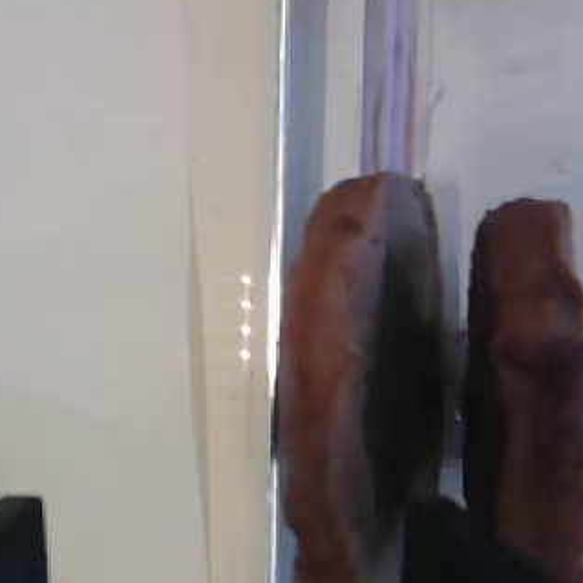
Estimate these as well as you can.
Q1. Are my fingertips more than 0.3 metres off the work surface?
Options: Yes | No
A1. No

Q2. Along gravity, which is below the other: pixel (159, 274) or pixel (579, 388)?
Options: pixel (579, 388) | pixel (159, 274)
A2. pixel (159, 274)

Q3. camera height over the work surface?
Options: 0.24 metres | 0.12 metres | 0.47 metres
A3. 0.24 metres

